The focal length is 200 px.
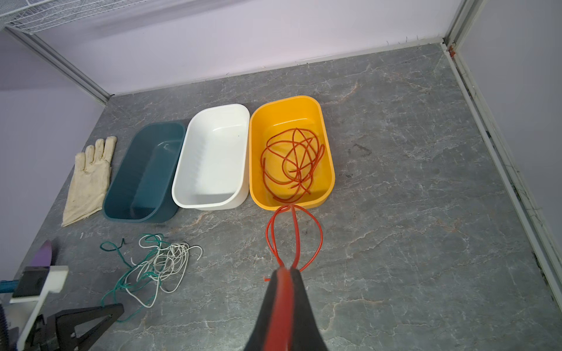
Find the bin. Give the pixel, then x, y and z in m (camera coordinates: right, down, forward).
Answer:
[285, 101], at (0.004, -0.144, 0.458)

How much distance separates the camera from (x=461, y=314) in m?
0.293

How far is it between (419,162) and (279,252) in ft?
1.068

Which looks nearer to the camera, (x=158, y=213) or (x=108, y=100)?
(x=158, y=213)

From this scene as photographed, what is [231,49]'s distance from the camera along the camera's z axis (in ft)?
1.984

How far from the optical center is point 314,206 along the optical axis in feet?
1.275

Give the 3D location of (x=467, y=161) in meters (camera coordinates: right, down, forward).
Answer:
(0.351, -0.011, 0.378)

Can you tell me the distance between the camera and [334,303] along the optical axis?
332mm

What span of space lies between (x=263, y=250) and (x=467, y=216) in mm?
370

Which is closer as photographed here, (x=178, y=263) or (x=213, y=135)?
(x=178, y=263)

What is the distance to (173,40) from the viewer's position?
59.3cm

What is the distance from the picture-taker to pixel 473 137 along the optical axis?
0.395 metres

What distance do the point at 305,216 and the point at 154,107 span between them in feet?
2.032

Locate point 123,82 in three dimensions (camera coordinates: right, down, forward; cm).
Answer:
(-59.8, -29.7, 73.0)

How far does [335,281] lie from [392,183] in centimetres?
20.5

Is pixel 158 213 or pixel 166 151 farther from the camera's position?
pixel 166 151

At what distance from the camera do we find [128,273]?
17.09 inches

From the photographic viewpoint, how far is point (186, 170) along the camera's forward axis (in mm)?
461
